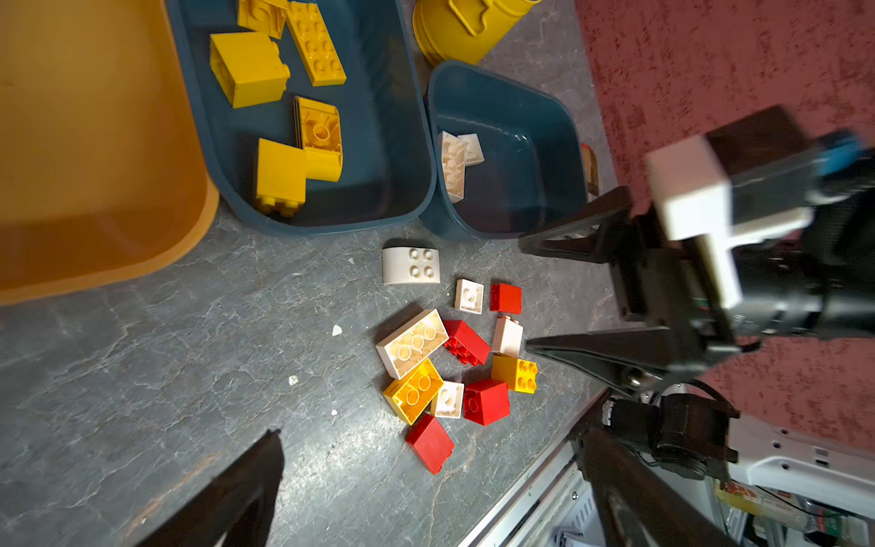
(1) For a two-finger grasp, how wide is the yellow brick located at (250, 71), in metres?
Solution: 0.05 metres
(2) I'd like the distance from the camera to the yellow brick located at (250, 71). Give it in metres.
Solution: 0.22 metres
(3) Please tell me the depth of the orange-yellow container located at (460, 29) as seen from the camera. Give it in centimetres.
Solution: 32 centimetres
